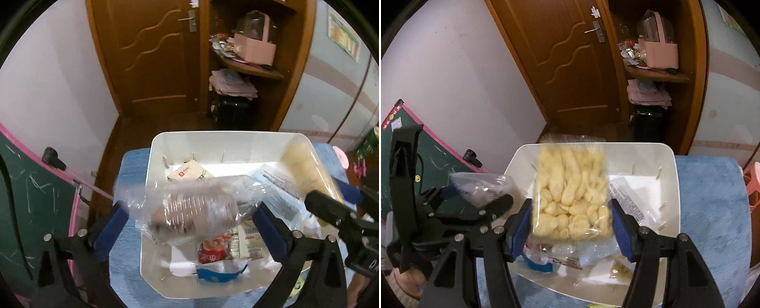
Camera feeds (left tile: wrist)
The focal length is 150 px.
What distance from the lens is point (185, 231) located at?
9.2 cm

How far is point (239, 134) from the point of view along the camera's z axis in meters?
0.240

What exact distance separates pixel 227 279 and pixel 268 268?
3.37 inches

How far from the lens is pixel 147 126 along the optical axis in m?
1.339

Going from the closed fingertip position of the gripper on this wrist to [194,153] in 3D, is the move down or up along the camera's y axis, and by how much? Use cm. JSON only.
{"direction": "up", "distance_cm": 4.9}

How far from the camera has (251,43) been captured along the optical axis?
496mm

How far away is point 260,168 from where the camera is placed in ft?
0.870

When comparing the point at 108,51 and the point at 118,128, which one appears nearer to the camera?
the point at 108,51

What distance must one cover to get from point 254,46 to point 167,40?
0.679m

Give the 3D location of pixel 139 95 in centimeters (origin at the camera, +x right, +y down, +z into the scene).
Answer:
(-46.9, -62.0, 123.9)

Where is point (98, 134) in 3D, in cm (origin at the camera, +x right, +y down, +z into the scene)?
(-73.5, -21.6, 101.7)

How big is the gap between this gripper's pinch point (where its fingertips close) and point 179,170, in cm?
15.0

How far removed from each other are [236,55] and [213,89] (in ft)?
1.335

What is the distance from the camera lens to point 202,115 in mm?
1397

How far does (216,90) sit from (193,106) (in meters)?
0.529

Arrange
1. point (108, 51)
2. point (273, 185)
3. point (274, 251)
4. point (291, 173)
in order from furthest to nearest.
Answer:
point (108, 51) → point (291, 173) → point (273, 185) → point (274, 251)

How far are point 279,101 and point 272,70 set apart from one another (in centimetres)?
17.4

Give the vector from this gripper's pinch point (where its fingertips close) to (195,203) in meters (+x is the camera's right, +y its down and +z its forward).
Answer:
(0.005, -0.005, -0.033)

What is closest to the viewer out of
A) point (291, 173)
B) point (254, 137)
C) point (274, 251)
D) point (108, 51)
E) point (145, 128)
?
point (274, 251)

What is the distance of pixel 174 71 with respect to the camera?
1065mm

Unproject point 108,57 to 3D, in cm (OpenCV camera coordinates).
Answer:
(-67.0, -87.0, 86.1)

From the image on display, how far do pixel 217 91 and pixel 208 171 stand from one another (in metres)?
0.782

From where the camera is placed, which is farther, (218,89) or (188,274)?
(218,89)

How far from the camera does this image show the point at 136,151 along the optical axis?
1.086 ft

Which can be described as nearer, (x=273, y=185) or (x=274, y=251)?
(x=274, y=251)

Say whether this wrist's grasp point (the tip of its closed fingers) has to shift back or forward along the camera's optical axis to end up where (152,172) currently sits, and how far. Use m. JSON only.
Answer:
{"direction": "forward", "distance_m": 0.084}

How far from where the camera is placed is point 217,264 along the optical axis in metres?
0.160
